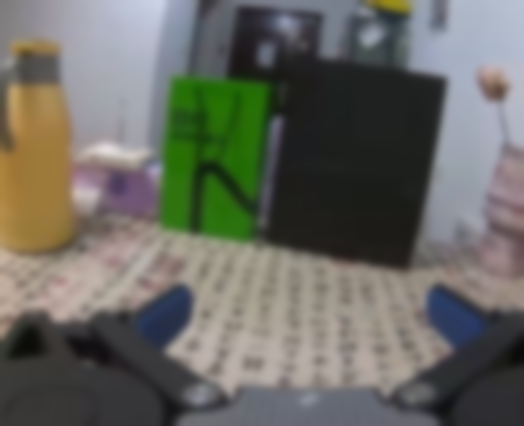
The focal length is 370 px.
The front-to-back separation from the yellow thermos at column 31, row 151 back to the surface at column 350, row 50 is 248.4 centimeters.
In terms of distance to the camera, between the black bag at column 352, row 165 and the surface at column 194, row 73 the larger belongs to the surface at column 194, row 73.
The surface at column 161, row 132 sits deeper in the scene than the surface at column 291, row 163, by 254.6 centimeters.
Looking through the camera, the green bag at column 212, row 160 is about 63.6 centimeters away.
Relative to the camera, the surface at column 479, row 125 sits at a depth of 146.3 centimeters.
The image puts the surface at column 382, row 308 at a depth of 48.4 centimeters.
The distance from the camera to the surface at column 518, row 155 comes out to 54.4 centimeters.
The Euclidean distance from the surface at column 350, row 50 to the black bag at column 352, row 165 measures 278.8 centimeters.
